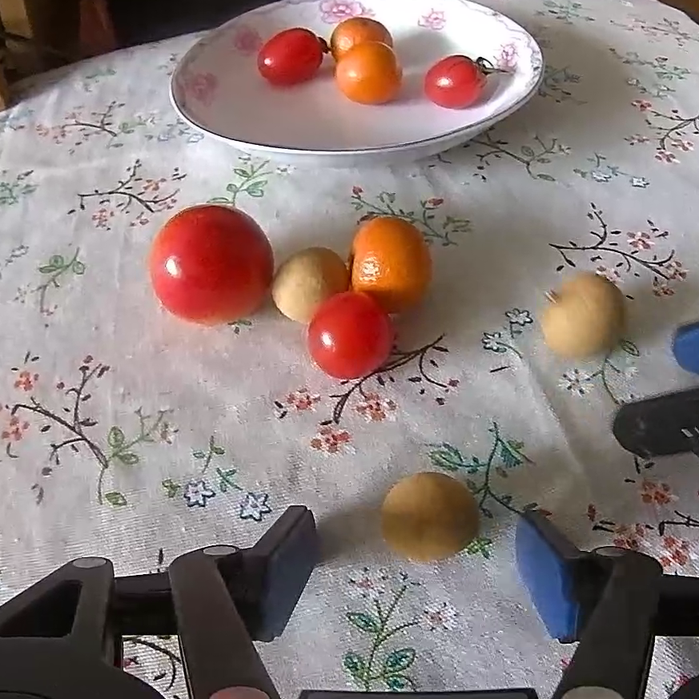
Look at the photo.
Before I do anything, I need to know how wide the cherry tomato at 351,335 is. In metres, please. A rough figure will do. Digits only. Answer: 0.03
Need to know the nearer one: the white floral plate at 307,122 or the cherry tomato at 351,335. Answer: cherry tomato
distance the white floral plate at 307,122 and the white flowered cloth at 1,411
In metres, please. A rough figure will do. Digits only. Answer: 0.19
